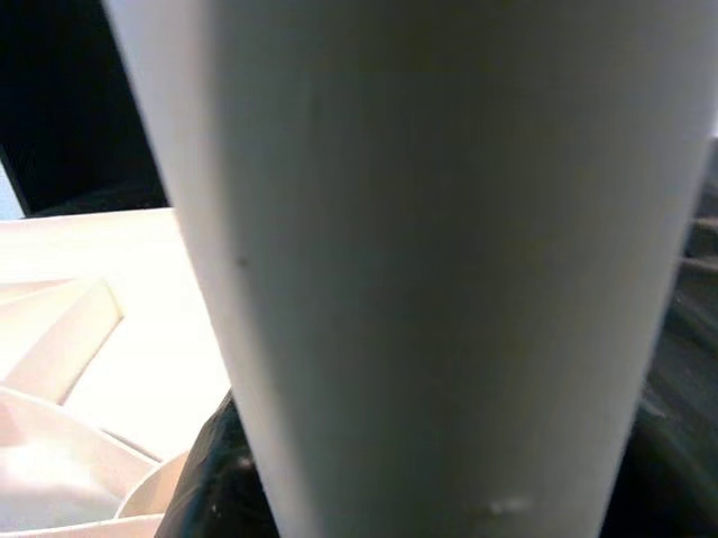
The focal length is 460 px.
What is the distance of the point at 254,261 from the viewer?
5.0cm

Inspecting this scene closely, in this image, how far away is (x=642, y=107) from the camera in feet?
0.14

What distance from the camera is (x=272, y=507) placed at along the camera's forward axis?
0.213 feet

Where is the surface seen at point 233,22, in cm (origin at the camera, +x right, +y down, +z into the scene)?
(-1.1, -2.1, 4.0)

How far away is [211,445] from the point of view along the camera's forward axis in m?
0.07

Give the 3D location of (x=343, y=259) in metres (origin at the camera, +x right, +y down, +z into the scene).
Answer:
(-0.002, 0.000, 0.047)

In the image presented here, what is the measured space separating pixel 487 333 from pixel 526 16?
1.20 inches

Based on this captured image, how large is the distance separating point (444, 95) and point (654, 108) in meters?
0.02

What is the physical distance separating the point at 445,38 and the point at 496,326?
2.9 centimetres

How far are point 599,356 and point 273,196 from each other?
4.3 centimetres

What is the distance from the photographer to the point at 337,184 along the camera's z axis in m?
0.04

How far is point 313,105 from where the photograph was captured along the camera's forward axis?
41mm

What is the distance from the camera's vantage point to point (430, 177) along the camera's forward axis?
0.04 metres

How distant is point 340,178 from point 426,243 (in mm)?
11

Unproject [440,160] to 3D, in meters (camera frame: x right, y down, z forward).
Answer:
(0.007, -0.009, 0.042)

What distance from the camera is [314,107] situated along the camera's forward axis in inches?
1.63

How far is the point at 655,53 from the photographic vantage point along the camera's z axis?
1.61 inches

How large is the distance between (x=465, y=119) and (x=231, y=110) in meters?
0.02
